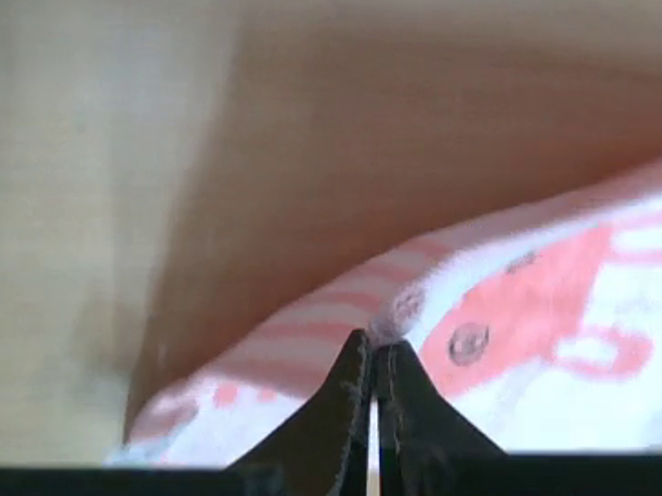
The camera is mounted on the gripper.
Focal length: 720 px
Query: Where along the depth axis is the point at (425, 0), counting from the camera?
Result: From the lens, the point at (425, 0) is about 8.3 in away.
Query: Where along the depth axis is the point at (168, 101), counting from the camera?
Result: From the lens, the point at (168, 101) is about 8.2 in away.
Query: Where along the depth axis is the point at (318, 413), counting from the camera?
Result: From the lens, the point at (318, 413) is about 3.9 in away.
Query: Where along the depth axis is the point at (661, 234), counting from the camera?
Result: From the lens, the point at (661, 234) is about 11.1 in away.
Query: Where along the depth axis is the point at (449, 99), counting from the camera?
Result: From the lens, the point at (449, 99) is about 9.2 in away.
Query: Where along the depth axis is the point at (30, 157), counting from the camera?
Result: From the lens, the point at (30, 157) is about 8.2 in away.
